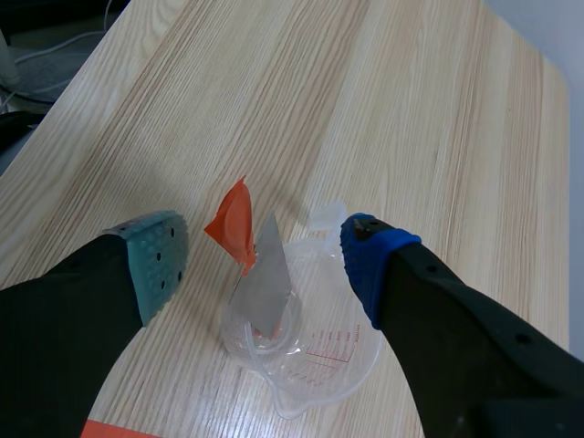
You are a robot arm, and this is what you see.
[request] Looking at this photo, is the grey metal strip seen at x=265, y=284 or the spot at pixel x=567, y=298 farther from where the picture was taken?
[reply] The spot at pixel x=567, y=298
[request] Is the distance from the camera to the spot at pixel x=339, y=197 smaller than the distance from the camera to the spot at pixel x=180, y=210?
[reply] No
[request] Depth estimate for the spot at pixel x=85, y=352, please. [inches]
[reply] 3.3 in
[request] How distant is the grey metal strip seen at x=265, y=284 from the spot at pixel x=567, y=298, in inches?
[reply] 17.7 in
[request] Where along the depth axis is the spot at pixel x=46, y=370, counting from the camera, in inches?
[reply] 2.8 in
